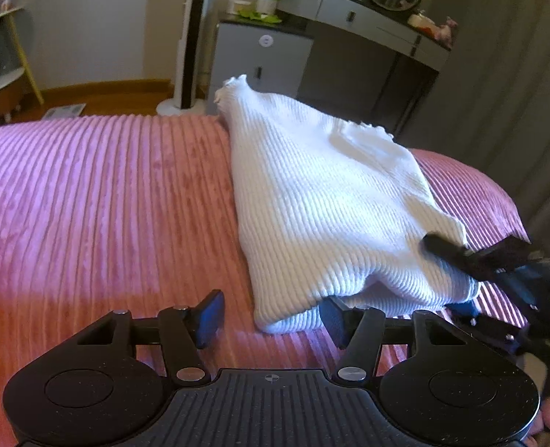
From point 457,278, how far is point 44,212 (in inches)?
12.58

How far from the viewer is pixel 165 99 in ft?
4.49

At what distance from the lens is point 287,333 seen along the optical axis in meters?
0.15

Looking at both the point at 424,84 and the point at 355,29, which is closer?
the point at 355,29

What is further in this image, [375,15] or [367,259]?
[375,15]

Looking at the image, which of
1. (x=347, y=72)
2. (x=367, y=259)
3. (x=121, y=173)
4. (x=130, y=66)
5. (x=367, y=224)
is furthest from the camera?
(x=347, y=72)

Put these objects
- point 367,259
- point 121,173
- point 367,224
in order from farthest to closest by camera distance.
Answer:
point 121,173
point 367,224
point 367,259

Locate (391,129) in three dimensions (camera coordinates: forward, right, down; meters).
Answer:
(1.698, 0.802, -0.649)

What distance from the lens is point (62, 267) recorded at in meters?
0.14

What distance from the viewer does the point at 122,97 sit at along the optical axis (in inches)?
51.81

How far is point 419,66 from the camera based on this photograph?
136.5cm

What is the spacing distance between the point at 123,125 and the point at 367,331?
0.32 m

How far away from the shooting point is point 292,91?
114.4 centimetres

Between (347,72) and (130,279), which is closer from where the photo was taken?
(130,279)

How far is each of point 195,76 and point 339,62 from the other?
2.965 feet

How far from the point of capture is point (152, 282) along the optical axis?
0.522 ft

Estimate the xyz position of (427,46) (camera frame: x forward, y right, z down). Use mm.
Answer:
(1058, 806, -939)

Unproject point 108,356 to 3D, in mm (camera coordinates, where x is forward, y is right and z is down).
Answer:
(60, -46, 37)

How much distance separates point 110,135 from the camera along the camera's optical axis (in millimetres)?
253

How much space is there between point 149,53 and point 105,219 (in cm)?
152.7

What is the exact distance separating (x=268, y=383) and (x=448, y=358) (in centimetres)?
5.0

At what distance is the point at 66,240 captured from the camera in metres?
0.16

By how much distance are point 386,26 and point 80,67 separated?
1.67 metres
